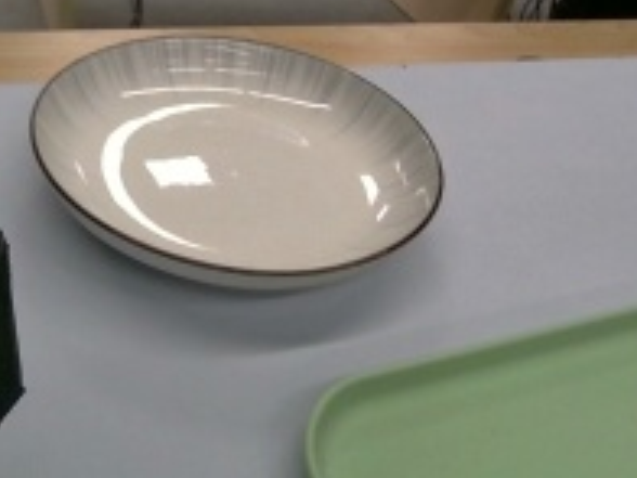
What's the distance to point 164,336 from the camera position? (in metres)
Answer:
0.257
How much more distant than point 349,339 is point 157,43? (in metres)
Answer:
0.085
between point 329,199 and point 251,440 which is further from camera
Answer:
point 329,199
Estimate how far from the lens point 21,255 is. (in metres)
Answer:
0.270
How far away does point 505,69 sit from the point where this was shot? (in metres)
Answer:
0.502
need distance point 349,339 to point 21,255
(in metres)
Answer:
0.133
